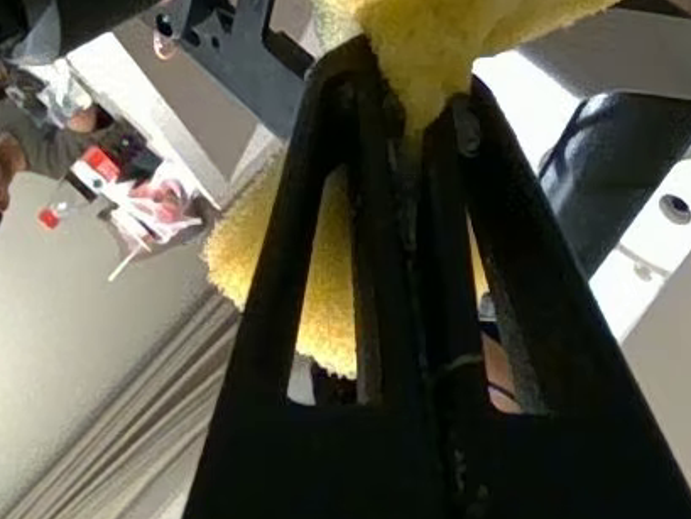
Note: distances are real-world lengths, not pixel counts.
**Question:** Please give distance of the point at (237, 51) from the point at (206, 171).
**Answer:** 116.5 centimeters

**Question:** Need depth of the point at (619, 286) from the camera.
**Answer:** 35.9 centimeters

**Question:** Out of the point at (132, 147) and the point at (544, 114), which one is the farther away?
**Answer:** The point at (132, 147)

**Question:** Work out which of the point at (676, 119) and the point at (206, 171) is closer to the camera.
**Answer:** The point at (676, 119)

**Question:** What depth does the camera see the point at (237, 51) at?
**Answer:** 45.2 centimeters

